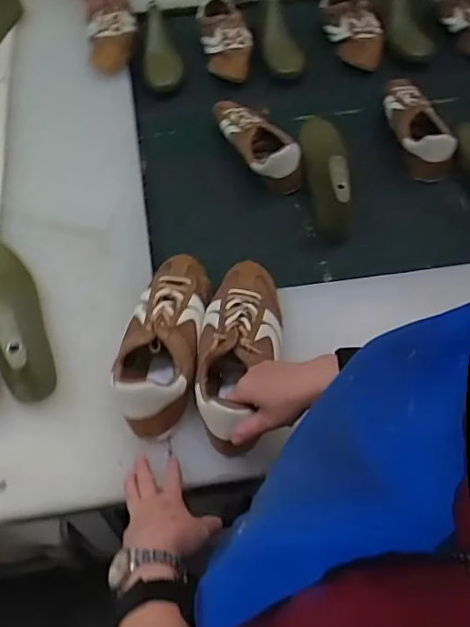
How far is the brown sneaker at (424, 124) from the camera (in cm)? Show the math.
Edge pixels: (397, 79), (441, 179)
Actual size across the line of sight ~ 20.1 cm
Apparent size = sqrt((441 - 397)**2 + (179 - 79)**2) = 109 px
Focal length ~ 540 px
Distance = focal length * actual size / apparent size = 540 * 20.1 / 109 = 99.6 cm
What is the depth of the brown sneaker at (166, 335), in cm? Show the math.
Edge pixels: (191, 256), (135, 433)
Actual size across the line of sight ~ 23.4 cm
Apparent size = sqrt((191 - 135)**2 + (433 - 256)**2) = 186 px
Distance = focal length * actual size / apparent size = 540 * 23.4 / 186 = 67.9 cm
